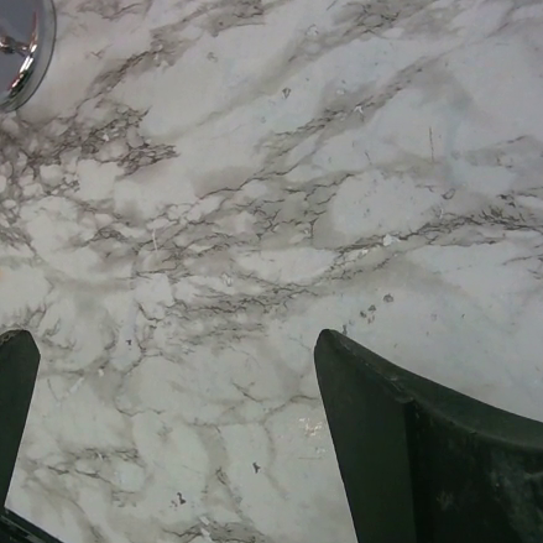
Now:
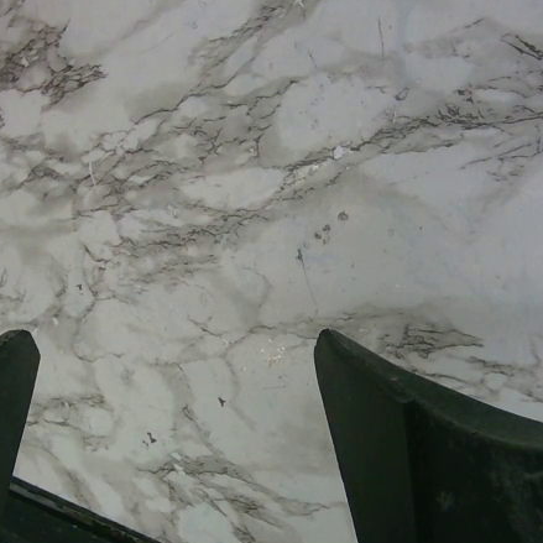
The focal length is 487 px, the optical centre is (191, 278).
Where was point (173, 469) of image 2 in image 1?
[200, 534]
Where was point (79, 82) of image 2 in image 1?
[153, 158]
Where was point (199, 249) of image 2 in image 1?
[248, 317]
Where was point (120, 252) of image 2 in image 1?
[172, 313]
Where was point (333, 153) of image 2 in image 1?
[382, 241]
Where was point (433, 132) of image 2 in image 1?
[477, 230]
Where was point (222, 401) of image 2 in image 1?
[256, 467]
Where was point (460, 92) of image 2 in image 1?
[503, 196]
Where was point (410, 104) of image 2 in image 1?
[456, 203]
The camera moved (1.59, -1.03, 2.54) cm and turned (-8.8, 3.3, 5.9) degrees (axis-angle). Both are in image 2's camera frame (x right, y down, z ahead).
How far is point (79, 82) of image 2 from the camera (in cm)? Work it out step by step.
In image 1: (153, 158)
Lens distortion: small
Without the rotation = (153, 158) rotated by (8.8, -3.3, -5.9) degrees = (105, 80)
Shift in x = 105 - 79 = 26 px
Pixels from centre = 105 - 191 = -86 px
Depth = (focal length · move right - pixels from centre · move ahead) / shift = (487 · 1.59 - (-86) · 2.54) / 26 = (774.33 - (-218.44)) / 26 = 992.77 / 26 = 38.2 cm
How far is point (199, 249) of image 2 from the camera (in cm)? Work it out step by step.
In image 1: (248, 317)
Lens distortion: small
Without the rotation = (248, 317) rotated by (8.8, -3.3, -5.9) degrees = (220, 238)
Shift in x = 220 - 199 = 21 px
Pixels from centre = 220 - 191 = 29 px
Depth = (focal length · move right - pixels from centre · move ahead) / shift = (487 · 1.59 - 29 · 2.54) / 21 = (774.33 - 73.66) / 21 = 700.67 / 21 = 33.4 cm
